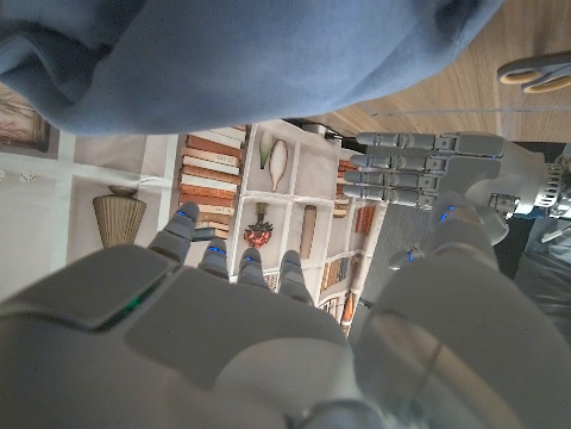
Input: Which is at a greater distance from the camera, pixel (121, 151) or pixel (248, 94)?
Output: Pixel (121, 151)
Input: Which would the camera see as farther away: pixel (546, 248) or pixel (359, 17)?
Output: Pixel (546, 248)
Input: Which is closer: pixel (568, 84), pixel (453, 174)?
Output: Pixel (453, 174)
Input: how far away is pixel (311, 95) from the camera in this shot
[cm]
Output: 12.8 cm
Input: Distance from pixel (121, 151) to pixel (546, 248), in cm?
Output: 151.0 cm
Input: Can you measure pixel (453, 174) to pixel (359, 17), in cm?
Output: 24.1 cm
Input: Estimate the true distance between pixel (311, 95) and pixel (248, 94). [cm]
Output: 3.0 cm
